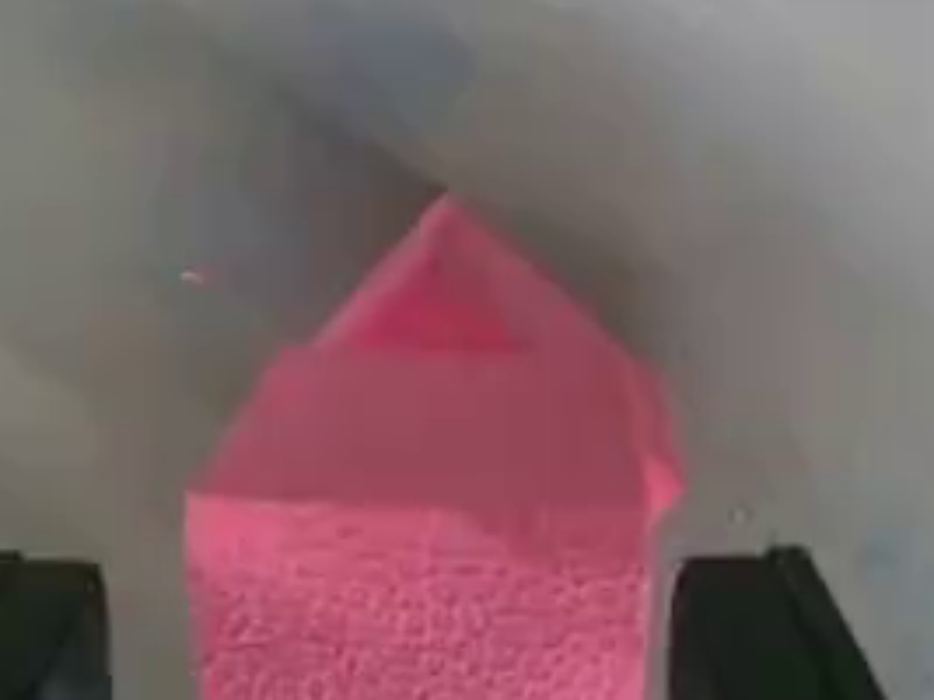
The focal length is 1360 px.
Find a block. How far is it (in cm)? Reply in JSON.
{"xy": [432, 495], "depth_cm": 17.4}
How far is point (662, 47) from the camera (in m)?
0.28
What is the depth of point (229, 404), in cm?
29.9
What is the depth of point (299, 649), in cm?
17.2
